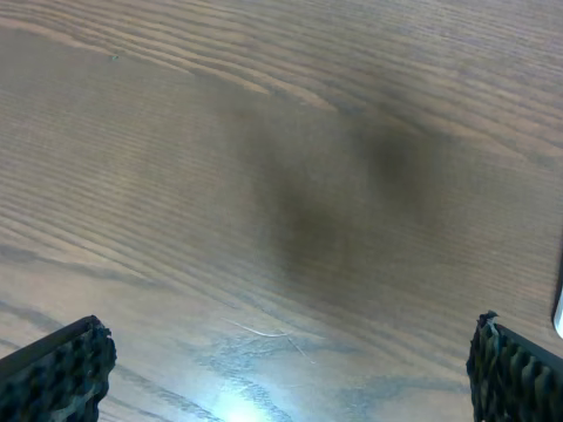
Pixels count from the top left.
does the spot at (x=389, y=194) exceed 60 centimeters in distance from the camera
No.
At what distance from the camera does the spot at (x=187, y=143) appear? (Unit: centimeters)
32.9 centimeters.
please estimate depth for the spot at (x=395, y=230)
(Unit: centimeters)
29.5 centimeters.
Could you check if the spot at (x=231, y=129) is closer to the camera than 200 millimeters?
No.
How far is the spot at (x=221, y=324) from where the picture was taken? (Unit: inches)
11.3 inches.
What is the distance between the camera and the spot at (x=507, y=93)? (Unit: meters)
0.321 meters.
